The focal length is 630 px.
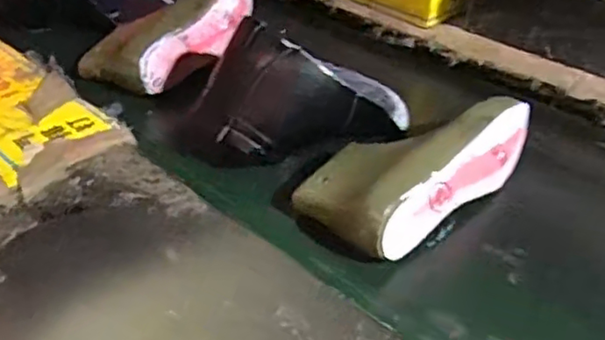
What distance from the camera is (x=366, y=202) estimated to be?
53.2 cm

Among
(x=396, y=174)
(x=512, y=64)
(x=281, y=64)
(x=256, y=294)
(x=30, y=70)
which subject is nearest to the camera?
(x=256, y=294)

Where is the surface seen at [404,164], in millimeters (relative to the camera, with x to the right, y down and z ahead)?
(90, -5, 557)

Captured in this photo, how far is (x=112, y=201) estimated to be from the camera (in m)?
0.550

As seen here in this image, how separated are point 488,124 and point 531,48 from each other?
308mm

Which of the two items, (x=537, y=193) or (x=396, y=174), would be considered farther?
(x=537, y=193)

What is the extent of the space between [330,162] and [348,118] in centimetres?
5.4

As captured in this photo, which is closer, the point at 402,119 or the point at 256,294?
the point at 256,294

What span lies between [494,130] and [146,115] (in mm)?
387

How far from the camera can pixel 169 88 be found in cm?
74.8

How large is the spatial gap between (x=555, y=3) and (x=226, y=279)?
0.569 m

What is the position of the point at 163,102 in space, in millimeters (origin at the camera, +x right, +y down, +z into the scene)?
(-165, -79, 739)

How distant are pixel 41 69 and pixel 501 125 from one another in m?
0.508

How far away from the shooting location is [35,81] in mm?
694

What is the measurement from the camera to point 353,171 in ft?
1.868

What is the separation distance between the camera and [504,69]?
812 mm

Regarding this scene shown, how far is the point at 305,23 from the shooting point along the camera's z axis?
1.004 m

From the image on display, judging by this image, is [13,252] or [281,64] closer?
[13,252]

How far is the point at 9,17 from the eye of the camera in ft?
2.627

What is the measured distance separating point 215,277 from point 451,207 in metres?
0.233

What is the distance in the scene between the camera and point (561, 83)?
2.559 feet

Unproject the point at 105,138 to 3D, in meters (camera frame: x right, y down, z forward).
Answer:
(-0.198, -0.032, 0.625)

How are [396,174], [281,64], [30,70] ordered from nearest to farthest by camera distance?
1. [396,174]
2. [281,64]
3. [30,70]
